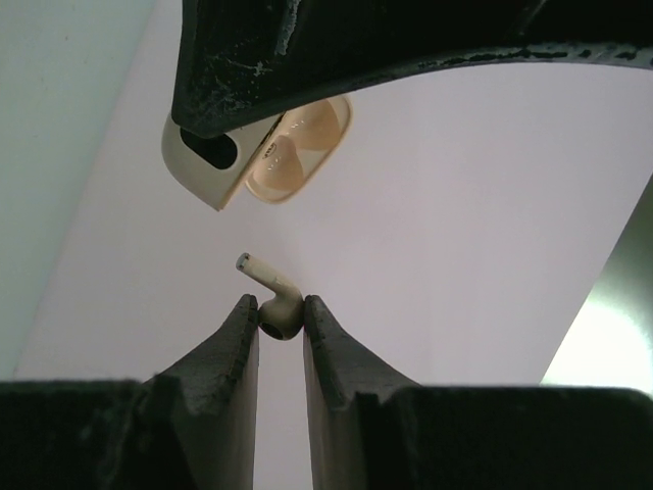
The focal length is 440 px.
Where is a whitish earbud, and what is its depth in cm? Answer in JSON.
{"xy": [280, 313], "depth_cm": 13.5}
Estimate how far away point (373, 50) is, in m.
0.09
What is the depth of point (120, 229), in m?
0.72
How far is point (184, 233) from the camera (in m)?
0.73
